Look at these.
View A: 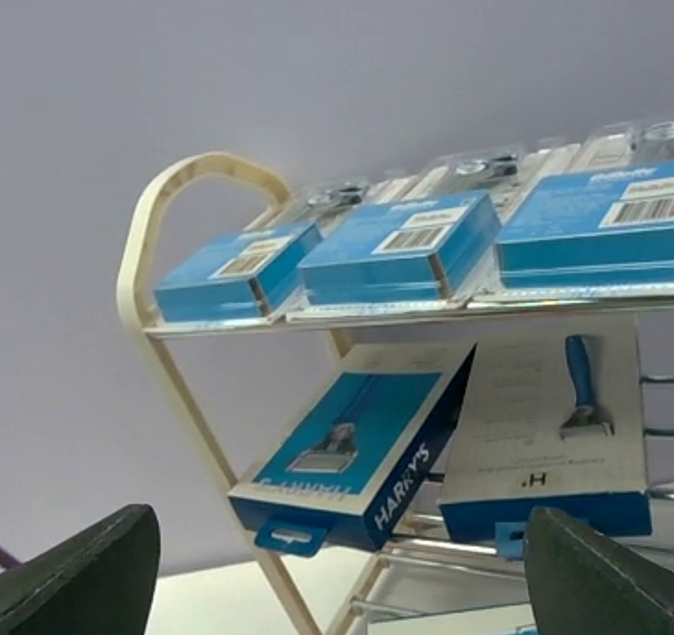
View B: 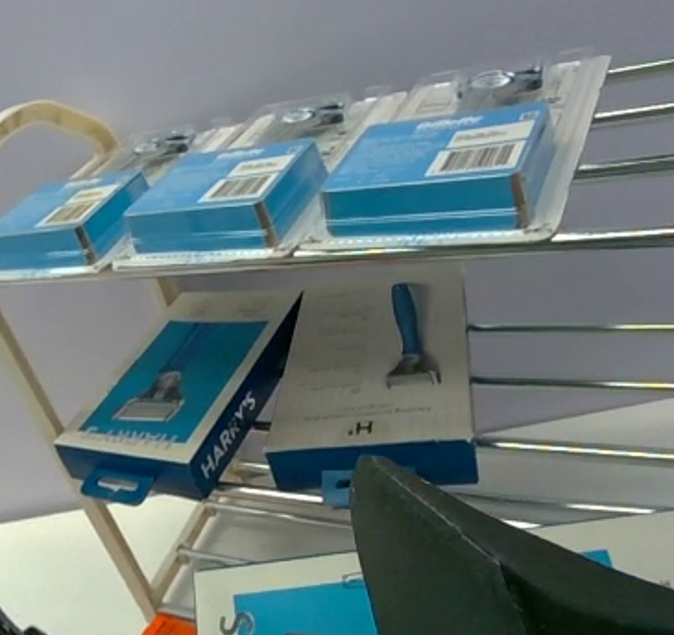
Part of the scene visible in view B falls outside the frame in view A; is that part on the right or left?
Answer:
right
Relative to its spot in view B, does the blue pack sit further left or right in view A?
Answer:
right
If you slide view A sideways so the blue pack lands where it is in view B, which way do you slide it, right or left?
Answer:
left
